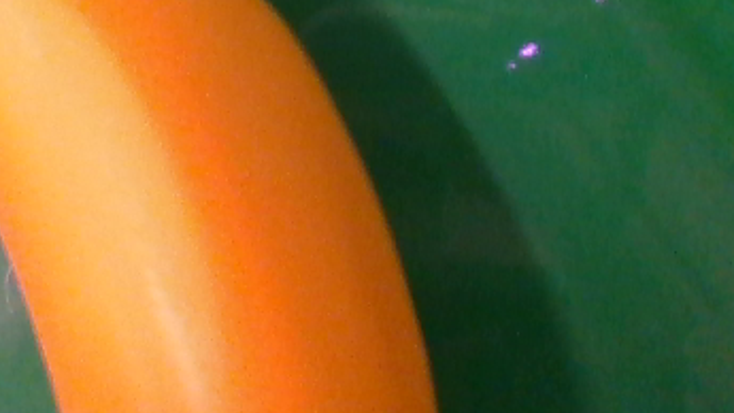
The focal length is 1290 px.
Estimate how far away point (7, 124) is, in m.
0.12
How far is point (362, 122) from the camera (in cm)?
15.1
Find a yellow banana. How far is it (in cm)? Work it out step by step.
Position in the image: (160, 156)
Endpoints: (3, 238), (307, 59)
Apparent span = √((307 - 3)² + (238 - 59)²) = 353 px
Real span ≈ 3.4 cm
Depth = focal length × real span / apparent span = 1290 × 3.4 / 353 = 12.4 cm
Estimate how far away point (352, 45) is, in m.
0.15
